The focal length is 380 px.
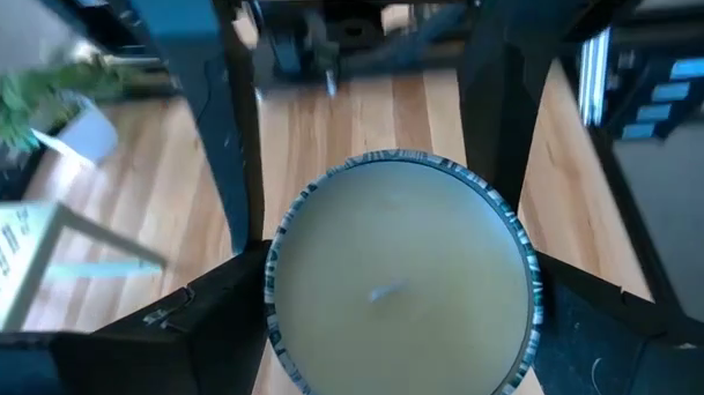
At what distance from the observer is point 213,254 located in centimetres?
42.6

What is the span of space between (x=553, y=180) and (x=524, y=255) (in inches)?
15.45

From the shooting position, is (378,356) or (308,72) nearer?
(378,356)

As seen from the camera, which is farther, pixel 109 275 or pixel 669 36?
pixel 669 36

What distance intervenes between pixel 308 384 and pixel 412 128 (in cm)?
43.6

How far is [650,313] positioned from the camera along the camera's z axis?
0.064 metres

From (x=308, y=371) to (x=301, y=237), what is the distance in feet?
0.091

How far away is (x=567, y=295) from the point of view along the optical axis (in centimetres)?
7.6

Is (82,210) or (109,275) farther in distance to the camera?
(82,210)

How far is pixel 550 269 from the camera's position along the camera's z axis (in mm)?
85

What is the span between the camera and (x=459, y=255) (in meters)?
0.082

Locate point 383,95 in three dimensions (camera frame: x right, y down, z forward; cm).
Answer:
(4.3, -14.1, 51.9)

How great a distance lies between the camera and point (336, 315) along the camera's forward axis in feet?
0.261

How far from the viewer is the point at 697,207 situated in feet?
4.125

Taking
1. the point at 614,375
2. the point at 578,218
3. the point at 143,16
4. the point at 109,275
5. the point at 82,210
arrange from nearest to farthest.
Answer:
the point at 614,375
the point at 143,16
the point at 578,218
the point at 109,275
the point at 82,210

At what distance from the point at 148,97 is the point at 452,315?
0.623 metres

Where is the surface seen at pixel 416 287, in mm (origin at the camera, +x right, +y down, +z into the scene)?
(14, 19, 81)

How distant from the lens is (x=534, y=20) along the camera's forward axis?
0.312ft

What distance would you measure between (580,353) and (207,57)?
10.7cm

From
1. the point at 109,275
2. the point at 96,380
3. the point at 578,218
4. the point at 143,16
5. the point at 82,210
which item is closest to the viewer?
the point at 96,380

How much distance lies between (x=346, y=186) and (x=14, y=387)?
0.204 ft

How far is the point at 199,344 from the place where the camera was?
0.063 metres

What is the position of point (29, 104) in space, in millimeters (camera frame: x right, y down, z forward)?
(-365, -105, 425)
